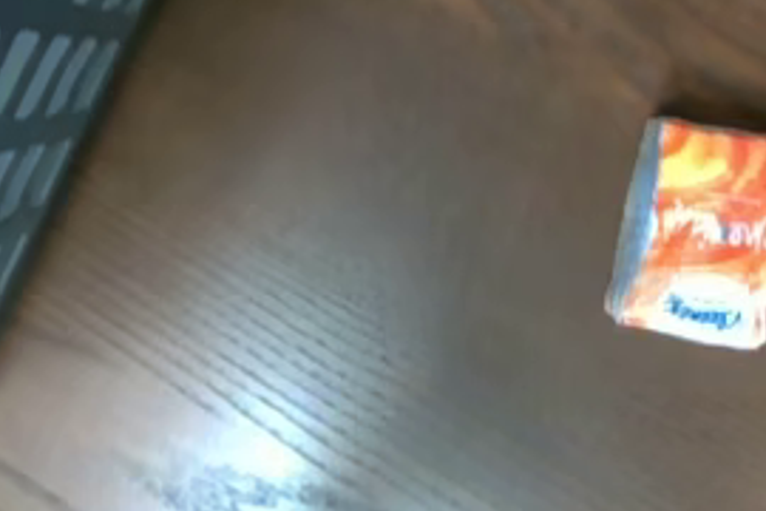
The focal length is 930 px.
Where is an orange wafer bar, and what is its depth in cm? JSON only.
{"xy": [719, 177], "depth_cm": 31.6}
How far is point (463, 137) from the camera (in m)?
0.344
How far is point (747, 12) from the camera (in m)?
0.328
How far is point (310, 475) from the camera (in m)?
0.379
